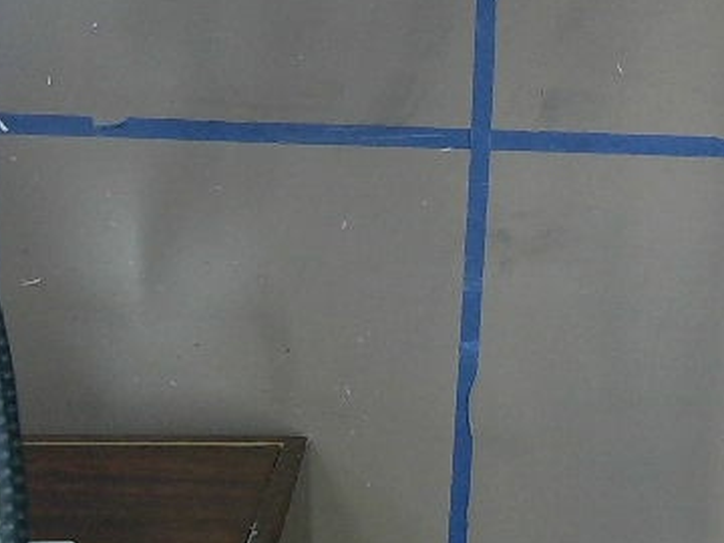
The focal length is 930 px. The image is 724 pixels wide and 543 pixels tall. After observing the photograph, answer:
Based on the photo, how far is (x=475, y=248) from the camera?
0.47m

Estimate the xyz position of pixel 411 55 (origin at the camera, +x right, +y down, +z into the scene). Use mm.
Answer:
(24, -104, 455)

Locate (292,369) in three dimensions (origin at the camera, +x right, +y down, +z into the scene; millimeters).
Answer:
(-35, 50, 478)

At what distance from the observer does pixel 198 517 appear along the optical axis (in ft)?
1.26

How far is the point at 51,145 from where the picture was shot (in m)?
0.47

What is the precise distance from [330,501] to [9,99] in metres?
0.26

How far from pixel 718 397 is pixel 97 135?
1.113ft

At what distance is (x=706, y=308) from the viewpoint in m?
0.47

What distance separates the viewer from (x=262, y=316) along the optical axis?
474 mm

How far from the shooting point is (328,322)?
18.65 inches

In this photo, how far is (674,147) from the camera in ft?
1.50

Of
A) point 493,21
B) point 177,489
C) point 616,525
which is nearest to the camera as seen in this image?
point 177,489

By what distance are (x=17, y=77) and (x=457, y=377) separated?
0.26 metres

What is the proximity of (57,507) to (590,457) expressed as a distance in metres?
0.26

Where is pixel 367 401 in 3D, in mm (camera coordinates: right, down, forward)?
(3, 67, 479)

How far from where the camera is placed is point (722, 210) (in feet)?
1.51

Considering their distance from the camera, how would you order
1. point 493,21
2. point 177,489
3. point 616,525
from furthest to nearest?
point 616,525, point 493,21, point 177,489

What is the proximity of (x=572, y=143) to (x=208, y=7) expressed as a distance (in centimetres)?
18.7

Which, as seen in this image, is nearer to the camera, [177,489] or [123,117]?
[177,489]

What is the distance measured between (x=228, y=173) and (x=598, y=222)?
0.18m

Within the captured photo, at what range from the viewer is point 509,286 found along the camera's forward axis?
0.47 m

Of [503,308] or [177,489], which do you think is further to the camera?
[503,308]
